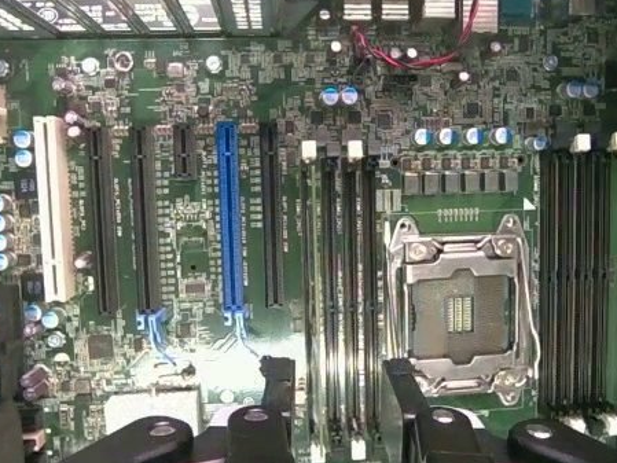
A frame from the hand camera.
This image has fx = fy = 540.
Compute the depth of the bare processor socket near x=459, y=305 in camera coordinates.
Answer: about 11.1in
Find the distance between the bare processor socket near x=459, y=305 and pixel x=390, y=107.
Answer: about 4.3in
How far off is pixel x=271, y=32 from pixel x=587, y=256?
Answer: about 7.9in
